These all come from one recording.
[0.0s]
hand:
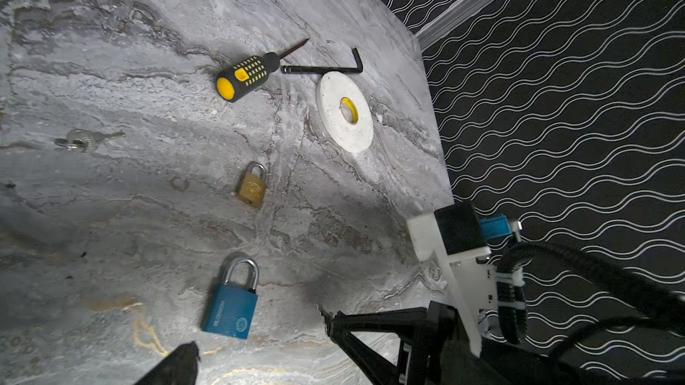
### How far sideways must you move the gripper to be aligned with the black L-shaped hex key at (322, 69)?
Right: 0.7 cm

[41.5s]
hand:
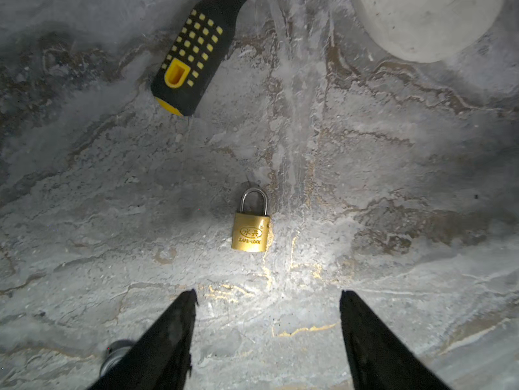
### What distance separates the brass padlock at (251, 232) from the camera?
15.0 cm

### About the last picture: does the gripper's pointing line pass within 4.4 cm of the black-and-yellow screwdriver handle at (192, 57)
No

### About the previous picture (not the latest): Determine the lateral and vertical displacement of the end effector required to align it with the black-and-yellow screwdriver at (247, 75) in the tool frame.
Left: 6.8 cm, then up: 8.9 cm

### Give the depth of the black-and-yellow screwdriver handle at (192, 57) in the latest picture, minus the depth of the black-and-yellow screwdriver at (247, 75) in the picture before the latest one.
-12.5 cm

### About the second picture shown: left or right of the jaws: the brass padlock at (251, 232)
Left

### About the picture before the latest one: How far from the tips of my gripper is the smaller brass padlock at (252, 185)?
18.4 cm

